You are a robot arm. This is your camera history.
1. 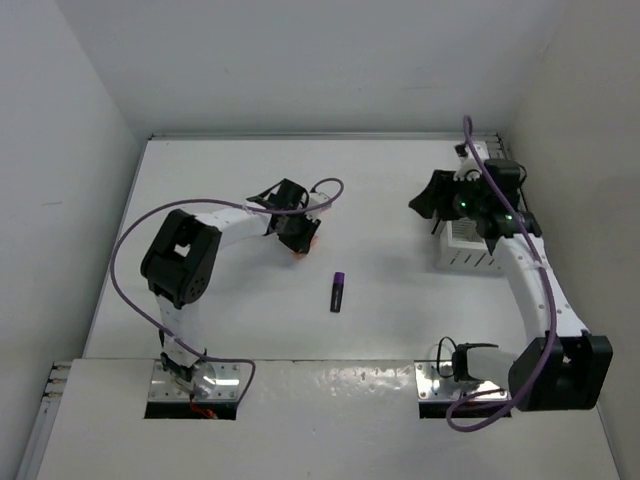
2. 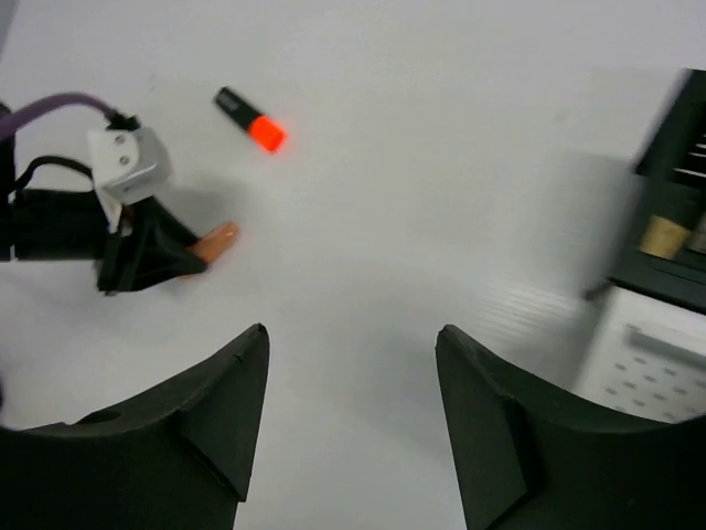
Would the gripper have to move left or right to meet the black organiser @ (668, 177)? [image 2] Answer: right
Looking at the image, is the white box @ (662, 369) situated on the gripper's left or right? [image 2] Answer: right
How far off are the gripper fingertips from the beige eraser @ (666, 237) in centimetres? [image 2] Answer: 23.6 cm
